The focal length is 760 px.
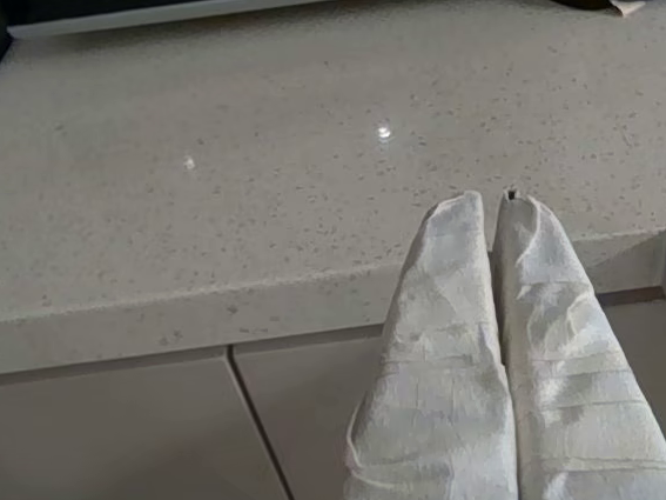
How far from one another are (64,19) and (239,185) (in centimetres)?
18.0

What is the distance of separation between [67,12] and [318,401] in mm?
292

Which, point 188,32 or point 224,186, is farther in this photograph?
point 188,32

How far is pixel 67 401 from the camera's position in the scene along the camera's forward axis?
1.229ft

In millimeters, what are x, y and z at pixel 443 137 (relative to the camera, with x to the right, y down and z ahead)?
(60, -61, 409)

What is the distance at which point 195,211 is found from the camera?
400mm

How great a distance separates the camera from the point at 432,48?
0.477 metres

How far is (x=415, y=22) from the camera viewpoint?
1.653 ft

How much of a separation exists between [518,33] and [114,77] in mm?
264

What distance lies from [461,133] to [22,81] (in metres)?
0.305

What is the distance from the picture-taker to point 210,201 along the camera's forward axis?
40.3cm

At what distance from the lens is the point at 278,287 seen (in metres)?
0.338

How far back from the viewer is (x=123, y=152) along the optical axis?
1.479 ft

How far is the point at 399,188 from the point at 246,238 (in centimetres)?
8.0

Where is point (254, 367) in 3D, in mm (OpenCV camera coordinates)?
(-36, 55, 364)

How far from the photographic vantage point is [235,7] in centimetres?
49.4

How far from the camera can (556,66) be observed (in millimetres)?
439

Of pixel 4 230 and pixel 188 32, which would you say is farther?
pixel 188 32

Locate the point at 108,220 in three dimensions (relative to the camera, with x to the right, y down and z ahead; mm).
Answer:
(-114, -15, 406)

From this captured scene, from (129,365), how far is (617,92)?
0.959 ft
